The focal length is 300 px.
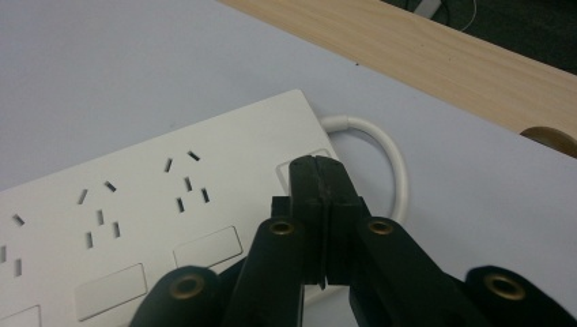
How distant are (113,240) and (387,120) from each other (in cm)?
16.8

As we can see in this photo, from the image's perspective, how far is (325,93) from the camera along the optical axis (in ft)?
0.67

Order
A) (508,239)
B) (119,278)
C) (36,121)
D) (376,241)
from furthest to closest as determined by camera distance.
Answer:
(36,121) > (508,239) > (119,278) > (376,241)

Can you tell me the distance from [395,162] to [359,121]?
0.03 m

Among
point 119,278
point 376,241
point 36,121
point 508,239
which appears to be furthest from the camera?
point 36,121

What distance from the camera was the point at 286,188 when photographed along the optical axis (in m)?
0.15

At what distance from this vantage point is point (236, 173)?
0.498ft

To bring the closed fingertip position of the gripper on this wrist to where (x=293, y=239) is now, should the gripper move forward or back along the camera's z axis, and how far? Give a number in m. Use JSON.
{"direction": "back", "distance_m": 0.045}

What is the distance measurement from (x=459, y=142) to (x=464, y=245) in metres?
0.06

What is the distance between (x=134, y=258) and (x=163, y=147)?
0.188 ft

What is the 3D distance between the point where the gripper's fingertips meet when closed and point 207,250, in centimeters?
6.1

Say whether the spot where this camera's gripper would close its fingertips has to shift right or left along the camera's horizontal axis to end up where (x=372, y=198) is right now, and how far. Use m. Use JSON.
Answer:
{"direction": "right", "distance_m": 0.039}

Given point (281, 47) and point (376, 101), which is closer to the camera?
point (376, 101)

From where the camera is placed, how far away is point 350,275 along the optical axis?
7.6cm

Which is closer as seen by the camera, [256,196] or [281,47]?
[256,196]

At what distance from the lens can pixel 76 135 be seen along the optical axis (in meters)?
0.19

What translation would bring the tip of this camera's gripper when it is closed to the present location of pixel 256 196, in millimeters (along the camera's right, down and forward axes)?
(-24, 10, 34)

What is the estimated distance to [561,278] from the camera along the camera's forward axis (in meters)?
0.15

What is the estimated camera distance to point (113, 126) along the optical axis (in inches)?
7.70

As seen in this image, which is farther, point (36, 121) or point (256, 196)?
point (36, 121)

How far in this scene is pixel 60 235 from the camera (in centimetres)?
13.9

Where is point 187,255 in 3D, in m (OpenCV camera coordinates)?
(-0.046, 0.042, 0.134)

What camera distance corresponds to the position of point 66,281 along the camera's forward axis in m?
0.13

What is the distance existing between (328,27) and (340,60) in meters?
0.06

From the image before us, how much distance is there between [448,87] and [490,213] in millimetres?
108

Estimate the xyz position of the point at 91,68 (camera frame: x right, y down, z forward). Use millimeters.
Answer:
(-146, -70, 218)

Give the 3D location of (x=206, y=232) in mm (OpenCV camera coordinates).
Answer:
(-38, 33, 139)
